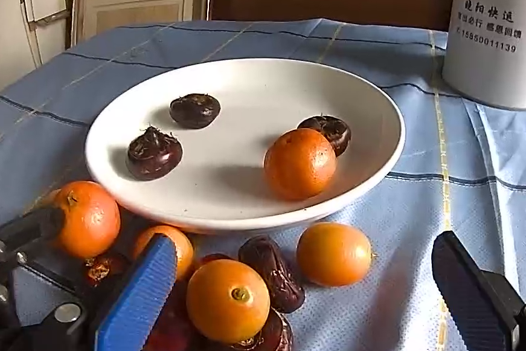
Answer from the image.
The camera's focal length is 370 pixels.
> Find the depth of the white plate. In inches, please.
10.0 inches
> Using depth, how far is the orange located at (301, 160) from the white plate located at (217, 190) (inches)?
2.7 inches
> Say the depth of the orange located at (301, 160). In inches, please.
9.0 inches
